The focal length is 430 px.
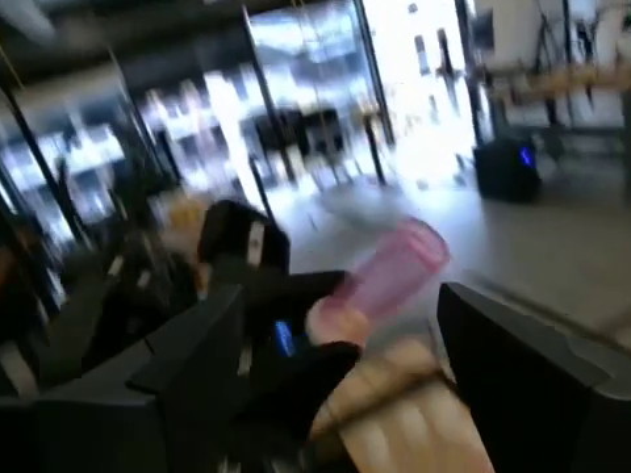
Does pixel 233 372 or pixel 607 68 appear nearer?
pixel 233 372

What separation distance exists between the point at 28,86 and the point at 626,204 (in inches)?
188.07

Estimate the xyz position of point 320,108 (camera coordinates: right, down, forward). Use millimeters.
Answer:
(48, -1348, 4504)

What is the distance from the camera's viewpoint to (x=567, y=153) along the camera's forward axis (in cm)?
351.7

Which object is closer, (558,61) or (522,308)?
(522,308)

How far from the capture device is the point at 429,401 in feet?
2.335

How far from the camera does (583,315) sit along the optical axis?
212.9 cm

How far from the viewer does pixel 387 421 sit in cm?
69.8

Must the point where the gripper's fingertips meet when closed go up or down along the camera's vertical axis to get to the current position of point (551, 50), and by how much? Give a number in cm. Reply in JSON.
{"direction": "up", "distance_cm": 155.4}

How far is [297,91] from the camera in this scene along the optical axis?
4.389m

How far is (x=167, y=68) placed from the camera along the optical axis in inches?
156.86

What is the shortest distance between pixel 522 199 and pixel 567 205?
378 mm

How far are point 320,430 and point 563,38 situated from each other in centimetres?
386.1

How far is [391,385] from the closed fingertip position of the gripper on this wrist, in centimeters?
74.7

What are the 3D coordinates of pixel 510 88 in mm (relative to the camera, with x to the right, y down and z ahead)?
(1652, -1252, 3619)

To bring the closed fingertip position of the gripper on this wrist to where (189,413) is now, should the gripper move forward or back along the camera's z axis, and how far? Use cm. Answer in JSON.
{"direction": "back", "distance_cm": 4.0}

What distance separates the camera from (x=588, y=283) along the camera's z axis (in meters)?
2.341

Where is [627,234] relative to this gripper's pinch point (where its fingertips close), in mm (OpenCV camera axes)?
(1907, -30, 2512)

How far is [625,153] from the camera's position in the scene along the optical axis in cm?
301.2

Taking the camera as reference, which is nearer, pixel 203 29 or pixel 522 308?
pixel 522 308

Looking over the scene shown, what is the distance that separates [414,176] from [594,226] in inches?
81.89

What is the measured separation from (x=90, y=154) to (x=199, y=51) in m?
1.403

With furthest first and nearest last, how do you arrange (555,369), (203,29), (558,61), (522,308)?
(203,29)
(558,61)
(522,308)
(555,369)

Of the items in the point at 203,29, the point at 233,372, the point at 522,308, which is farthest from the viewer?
the point at 203,29

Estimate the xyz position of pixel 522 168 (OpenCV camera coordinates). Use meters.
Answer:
(1.666, -0.545, 3.447)

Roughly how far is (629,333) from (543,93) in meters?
1.955

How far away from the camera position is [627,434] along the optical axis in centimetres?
5.3
